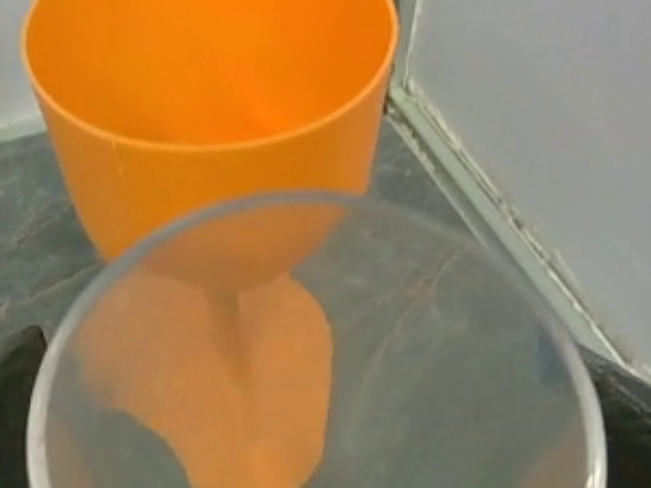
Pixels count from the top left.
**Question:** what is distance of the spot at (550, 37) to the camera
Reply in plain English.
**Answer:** The z-distance from the camera to the spot at (550, 37) is 0.365m.

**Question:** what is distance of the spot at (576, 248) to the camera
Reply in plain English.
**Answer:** The z-distance from the camera to the spot at (576, 248) is 0.386m.

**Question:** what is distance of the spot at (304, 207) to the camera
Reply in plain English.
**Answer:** The z-distance from the camera to the spot at (304, 207) is 0.104m.

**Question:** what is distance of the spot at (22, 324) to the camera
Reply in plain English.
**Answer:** The z-distance from the camera to the spot at (22, 324) is 0.327m.

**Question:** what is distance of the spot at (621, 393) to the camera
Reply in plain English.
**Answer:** The z-distance from the camera to the spot at (621, 393) is 0.112m.

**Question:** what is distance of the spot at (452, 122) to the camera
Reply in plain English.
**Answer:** The z-distance from the camera to the spot at (452, 122) is 0.460m.

